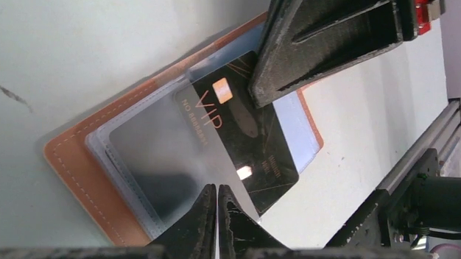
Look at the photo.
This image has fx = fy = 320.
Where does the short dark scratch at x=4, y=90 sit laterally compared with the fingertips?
7.4 cm left.
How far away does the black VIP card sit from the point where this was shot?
~17.2 cm.
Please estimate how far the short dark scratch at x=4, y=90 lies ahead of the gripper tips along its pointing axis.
~0.6 cm.
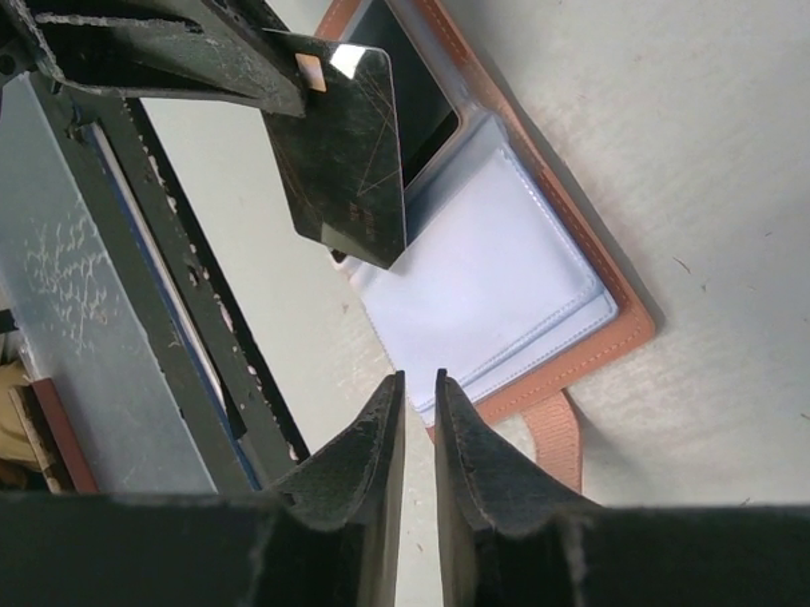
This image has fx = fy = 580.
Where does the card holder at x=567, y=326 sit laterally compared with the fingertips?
4.4 cm right.
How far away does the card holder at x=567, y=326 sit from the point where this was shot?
~17.3 cm.
